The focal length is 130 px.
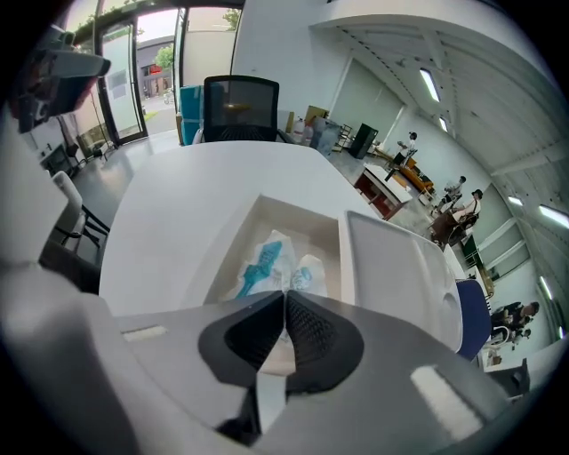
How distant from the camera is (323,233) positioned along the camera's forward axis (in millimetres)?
182

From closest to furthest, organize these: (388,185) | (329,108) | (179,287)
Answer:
(179,287) → (388,185) → (329,108)

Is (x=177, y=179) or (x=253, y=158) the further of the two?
(x=253, y=158)

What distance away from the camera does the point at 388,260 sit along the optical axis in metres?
0.141

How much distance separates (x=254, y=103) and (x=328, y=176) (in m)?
0.780

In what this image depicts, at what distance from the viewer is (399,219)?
2237mm

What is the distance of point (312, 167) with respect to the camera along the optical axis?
1.242 ft

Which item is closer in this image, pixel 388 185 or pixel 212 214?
pixel 212 214

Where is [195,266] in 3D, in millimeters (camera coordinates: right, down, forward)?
(-113, 50, 142)

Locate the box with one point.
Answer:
(233, 235)

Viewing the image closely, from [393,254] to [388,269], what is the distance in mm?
27

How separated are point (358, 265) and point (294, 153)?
40.8cm

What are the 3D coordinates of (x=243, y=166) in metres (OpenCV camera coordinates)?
(-0.105, -0.142, 0.298)

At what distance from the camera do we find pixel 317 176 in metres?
0.353

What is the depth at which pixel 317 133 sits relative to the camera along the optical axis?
2645 mm

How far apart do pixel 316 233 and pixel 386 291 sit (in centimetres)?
11.3

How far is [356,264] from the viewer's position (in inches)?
4.81

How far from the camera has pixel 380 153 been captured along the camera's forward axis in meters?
3.952
